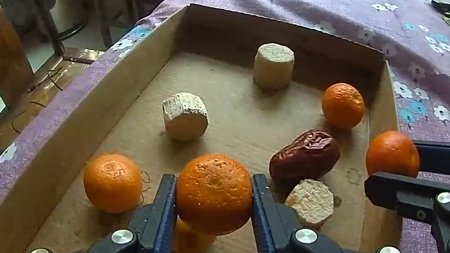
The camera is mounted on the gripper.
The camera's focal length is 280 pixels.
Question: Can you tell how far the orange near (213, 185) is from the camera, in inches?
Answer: ~4.1 inches

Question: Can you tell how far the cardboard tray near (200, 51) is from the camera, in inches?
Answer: ~10.7 inches

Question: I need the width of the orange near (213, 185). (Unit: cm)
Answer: ~3.0 centimetres

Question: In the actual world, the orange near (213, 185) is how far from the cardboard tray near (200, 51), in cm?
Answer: ~18.9 centimetres

